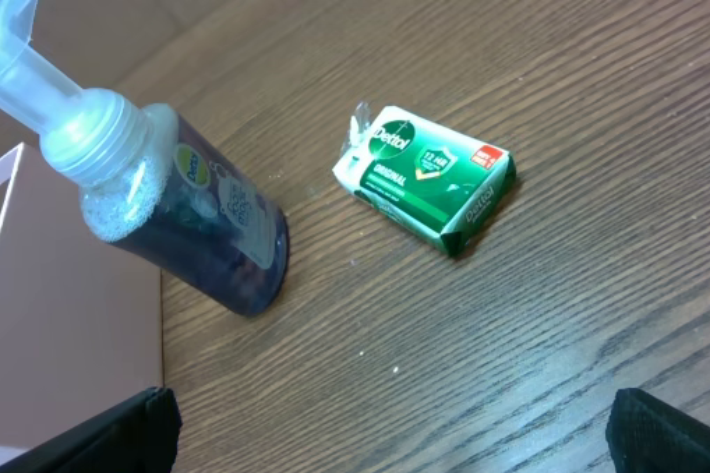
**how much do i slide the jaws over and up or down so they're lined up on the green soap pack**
22 mm right; 12 mm up

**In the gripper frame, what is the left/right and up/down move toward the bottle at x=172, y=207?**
97 mm left; 4 mm up

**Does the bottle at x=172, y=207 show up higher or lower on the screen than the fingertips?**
higher

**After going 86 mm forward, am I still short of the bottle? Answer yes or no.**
yes

